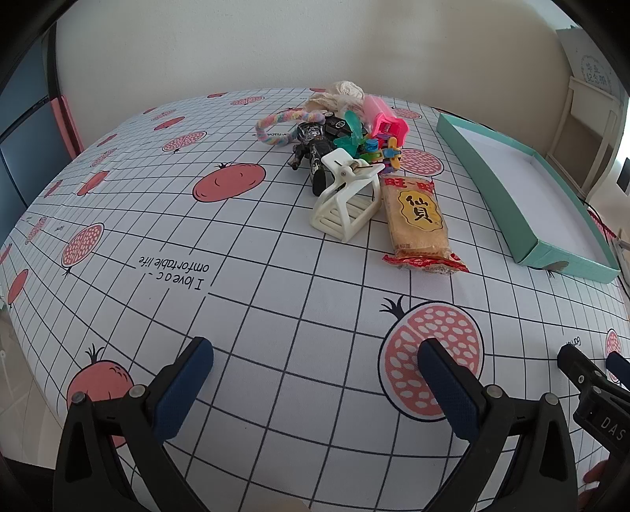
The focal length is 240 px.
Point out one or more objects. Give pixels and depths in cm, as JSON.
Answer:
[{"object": "counter", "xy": [275, 315], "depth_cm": 12.6}, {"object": "rice-cracker packet", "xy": [419, 220], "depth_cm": 13.2}, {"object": "white plastic clip", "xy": [347, 196], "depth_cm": 13.8}]

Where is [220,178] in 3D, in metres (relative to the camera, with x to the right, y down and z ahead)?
(-0.090, -0.089, 0.208)

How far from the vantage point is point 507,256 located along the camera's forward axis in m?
0.151

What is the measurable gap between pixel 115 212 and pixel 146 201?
0.146 ft

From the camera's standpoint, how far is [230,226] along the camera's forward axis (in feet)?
0.549

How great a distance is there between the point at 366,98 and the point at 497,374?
0.292 m

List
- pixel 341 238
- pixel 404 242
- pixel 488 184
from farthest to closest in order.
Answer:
pixel 488 184, pixel 341 238, pixel 404 242

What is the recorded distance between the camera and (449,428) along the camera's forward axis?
3.39 inches

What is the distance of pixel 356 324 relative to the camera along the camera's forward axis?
12.3 cm

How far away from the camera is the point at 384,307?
5.06 inches

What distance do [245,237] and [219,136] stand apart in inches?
8.69

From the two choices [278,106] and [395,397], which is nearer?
[395,397]

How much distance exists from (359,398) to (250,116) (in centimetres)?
40.5

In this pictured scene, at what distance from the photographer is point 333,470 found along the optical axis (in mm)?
79

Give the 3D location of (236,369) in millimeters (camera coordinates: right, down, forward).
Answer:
(-38, 48, 108)

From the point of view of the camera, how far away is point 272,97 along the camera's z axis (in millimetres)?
407

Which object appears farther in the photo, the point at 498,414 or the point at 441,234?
the point at 441,234

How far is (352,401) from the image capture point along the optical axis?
9.9cm
